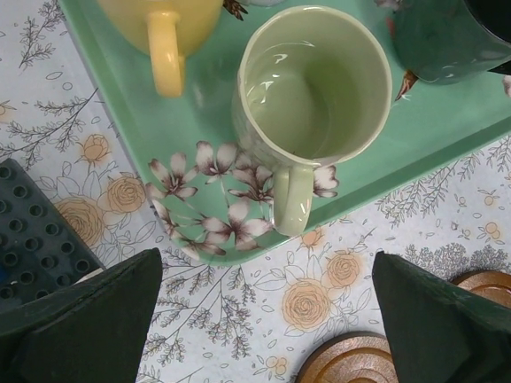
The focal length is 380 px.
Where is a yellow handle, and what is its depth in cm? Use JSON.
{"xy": [167, 62], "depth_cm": 19.3}
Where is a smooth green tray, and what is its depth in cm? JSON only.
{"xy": [449, 118], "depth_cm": 32.1}
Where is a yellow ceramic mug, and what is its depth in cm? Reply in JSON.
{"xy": [165, 25], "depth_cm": 18.9}
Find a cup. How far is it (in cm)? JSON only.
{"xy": [460, 35], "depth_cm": 24.4}
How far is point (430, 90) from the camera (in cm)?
31.8
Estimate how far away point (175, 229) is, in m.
0.269
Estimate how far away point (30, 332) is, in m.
0.071
